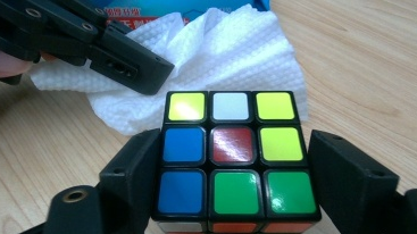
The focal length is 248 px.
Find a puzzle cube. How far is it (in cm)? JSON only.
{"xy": [231, 148], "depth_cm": 8.3}
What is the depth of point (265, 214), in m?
0.072
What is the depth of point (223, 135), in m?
0.085
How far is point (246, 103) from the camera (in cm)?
9.2
